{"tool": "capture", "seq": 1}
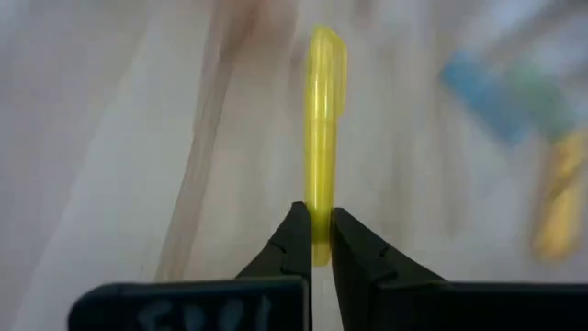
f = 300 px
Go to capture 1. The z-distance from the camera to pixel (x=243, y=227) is 142 mm.
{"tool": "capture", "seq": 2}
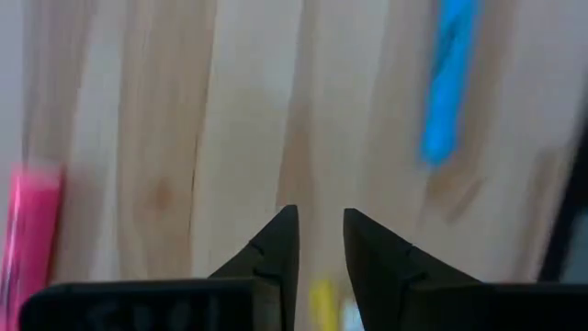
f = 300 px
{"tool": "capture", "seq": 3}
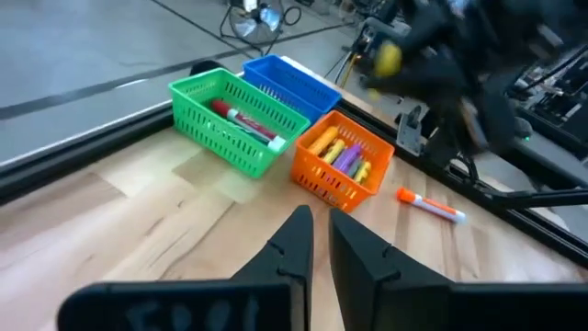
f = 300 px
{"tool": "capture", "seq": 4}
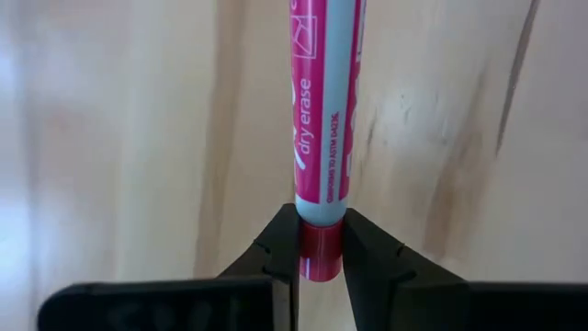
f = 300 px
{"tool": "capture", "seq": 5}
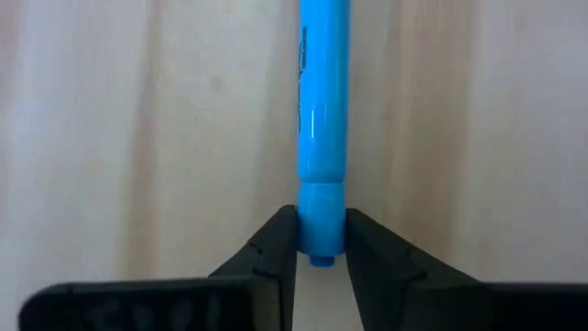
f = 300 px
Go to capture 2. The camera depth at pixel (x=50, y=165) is 153 mm.
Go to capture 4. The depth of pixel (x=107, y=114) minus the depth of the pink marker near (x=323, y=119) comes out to 75 mm.
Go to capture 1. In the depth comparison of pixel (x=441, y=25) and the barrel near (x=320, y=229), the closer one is the barrel near (x=320, y=229).
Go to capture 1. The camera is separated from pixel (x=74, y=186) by 126 mm.
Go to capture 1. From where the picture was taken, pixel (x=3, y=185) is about 118 mm away.
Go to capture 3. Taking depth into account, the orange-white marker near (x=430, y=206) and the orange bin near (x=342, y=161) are 162 mm apart.
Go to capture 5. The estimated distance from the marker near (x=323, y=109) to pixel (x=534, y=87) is 89 mm.
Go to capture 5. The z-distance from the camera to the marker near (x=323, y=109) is 93 mm.
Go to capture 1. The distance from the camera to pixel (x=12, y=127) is 125 mm.
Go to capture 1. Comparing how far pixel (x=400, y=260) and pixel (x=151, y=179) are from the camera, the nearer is pixel (x=400, y=260).
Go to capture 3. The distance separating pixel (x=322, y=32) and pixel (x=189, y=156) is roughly 4329 mm.
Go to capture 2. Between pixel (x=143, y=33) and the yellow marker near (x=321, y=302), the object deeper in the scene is the yellow marker near (x=321, y=302).
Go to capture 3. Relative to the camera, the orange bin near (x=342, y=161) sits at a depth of 420 mm.
